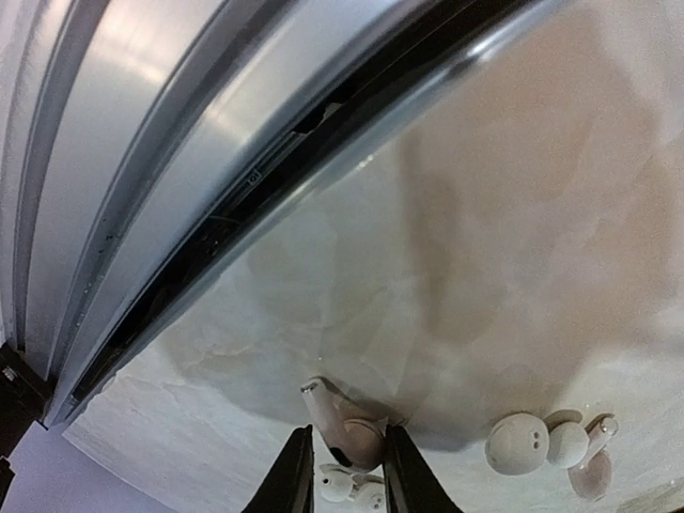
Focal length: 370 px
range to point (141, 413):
14.4cm
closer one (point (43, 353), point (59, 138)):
point (59, 138)
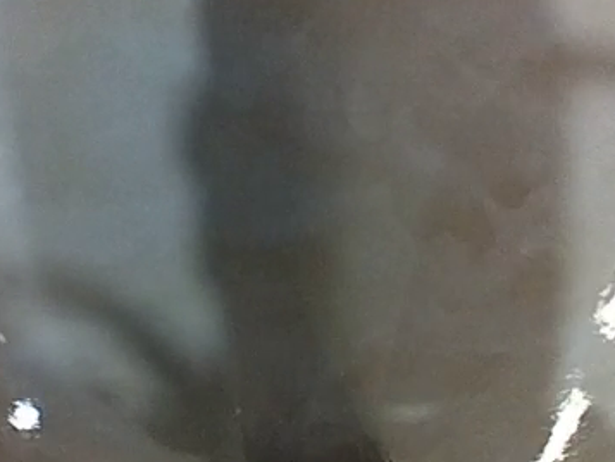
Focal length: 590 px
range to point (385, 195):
6.7cm
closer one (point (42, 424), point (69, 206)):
point (69, 206)
